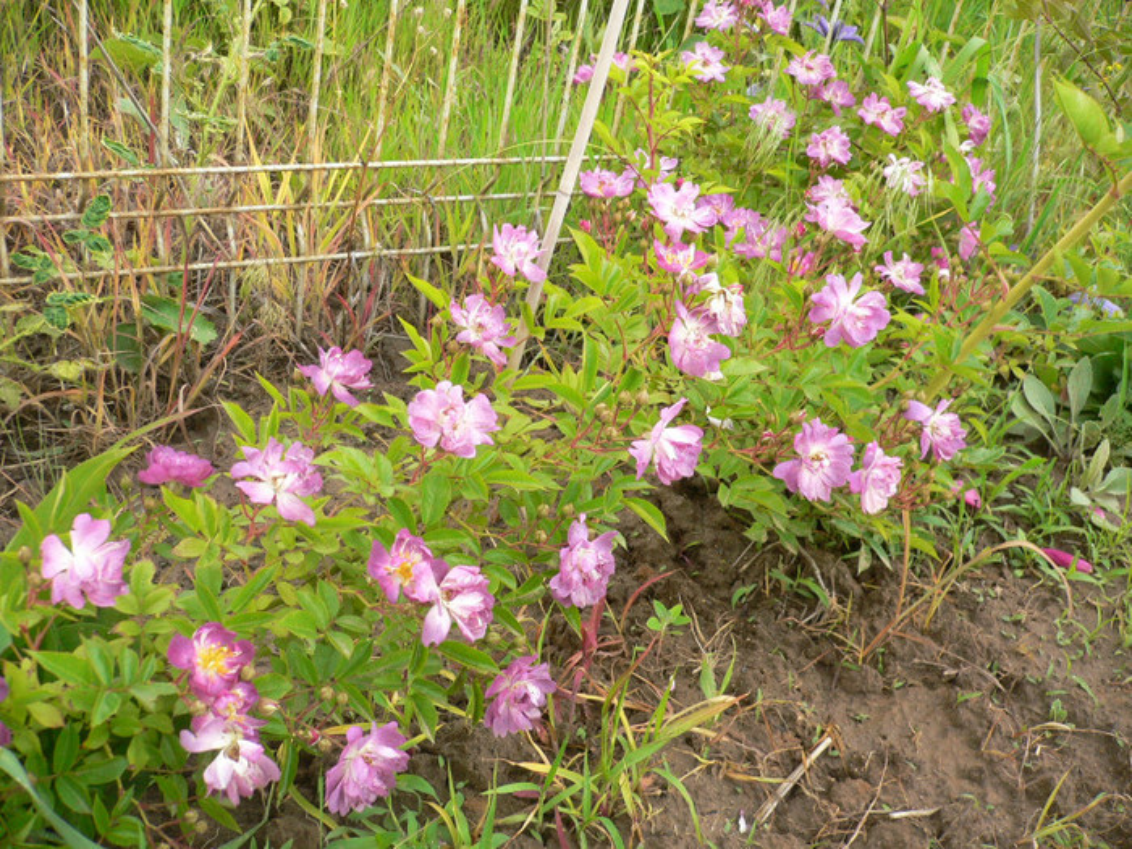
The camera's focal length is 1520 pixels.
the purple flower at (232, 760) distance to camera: 61.0 centimetres
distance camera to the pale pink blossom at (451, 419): 67.2 centimetres
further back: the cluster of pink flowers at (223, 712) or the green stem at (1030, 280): the green stem
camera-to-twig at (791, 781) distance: 79.3 centimetres
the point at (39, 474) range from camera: 88.5 centimetres
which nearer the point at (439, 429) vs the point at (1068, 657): the point at (439, 429)
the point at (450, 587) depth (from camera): 64.6 centimetres
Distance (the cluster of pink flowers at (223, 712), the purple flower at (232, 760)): 2.0 centimetres
